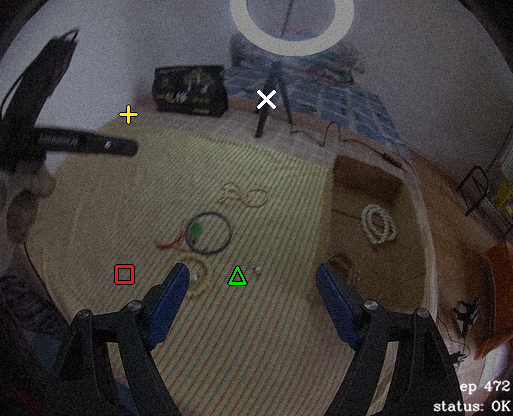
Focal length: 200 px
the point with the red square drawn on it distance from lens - 23.2 centimetres.
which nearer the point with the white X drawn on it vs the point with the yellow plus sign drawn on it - The point with the white X drawn on it.
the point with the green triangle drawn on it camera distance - 25.2 centimetres.
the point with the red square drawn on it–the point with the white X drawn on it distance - 45.8 centimetres.
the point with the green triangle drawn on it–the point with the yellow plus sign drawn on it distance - 63.1 centimetres.
